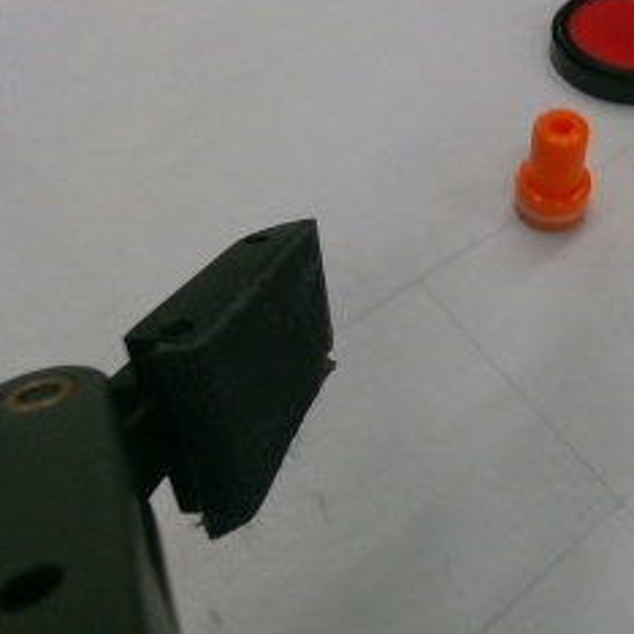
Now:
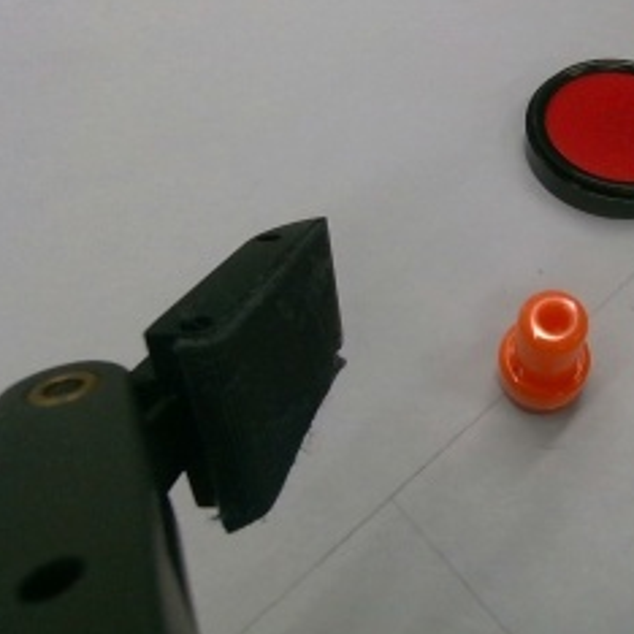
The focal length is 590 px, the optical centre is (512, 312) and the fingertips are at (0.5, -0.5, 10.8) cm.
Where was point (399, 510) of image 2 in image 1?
[426, 290]
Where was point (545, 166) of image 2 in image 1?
[566, 58]
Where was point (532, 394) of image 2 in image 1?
[540, 208]
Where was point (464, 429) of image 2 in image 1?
[483, 238]
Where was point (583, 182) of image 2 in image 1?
[599, 70]
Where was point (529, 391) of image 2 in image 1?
[538, 205]
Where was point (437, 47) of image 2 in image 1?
out of view
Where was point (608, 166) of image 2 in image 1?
[620, 58]
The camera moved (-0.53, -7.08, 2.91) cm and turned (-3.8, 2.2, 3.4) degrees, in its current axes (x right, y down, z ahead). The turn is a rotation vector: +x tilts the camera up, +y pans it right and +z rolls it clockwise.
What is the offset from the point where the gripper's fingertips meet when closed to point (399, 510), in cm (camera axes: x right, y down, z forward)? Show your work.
Match in image 1: (426, 290)
Lens distortion: small
Without the rotation = (426, 290) rotated by (3.8, -2.2, -3.4) degrees = (400, 256)
Parallax in y = 256 - 510 = -254 px
Pixels from centre = 256 - 312 = -56 px
Depth = (focal length * move down - pixels from centre * move ahead) / parallax = (590 * (-7.08) - (-56) * 2.91) / (-254) = (-4177.2 - (-162.96)) / (-254) = -4014.24 / (-254) = 15.8 cm
Right of the camera = (x - centre x) * depth / focal length = (399 - 512) * 15.8 / 590 = -3.0 cm
Down from the camera = (y - centre y) * depth / focal length = (510 - 312) * 15.8 / 590 = 5.3 cm
From the fingertips = (right, down, depth) - fingertips = (-3.0, 5.3, 15.8) - (0.5, -0.5, 10.8) = (-3.5, 5.8, 5.0) cm
Between the fingers? no
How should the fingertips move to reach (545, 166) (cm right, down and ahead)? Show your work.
Match in image 1: (566, 58)
Lens distortion: small
Without the rotation = (566, 58) rotated by (3.8, -2.2, -3.4) degrees = (528, 9)
Parallax in y = 9 - 166 = -157 px
Pixels from centre = 9 - 312 = -303 px
Depth = (focal length * move down - pixels from centre * move ahead) / parallax = (590 * (-7.08) - (-303) * 2.91) / (-157) = (-4177.2 - (-881.73)) / (-157) = -3295.47 / (-157) = 21.0 cm
Right of the camera = (x - centre x) * depth / focal length = (545 - 512) * 21.0 / 590 = 1.2 cm
Down from the camera = (y - centre y) * depth / focal length = (166 - 312) * 21.0 / 590 = -5.2 cm
From the fingertips = (right, down, depth) - fingertips = (1.2, -5.2, 21.0) - (0.5, -0.5, 10.8) = (0.7, -4.7, 10.2) cm
Between the fingers? no
